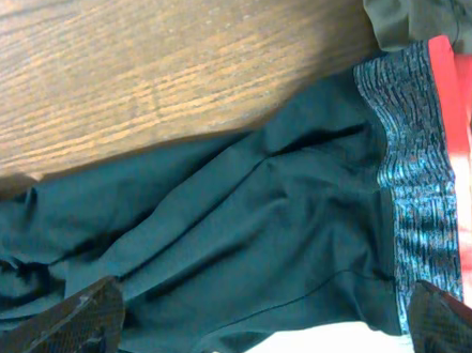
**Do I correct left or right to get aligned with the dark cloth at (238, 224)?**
left

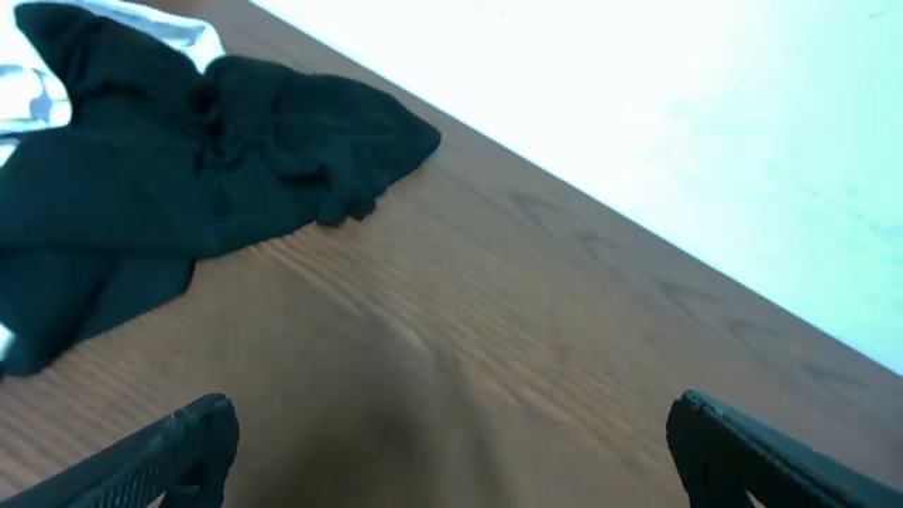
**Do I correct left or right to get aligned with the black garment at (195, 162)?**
left

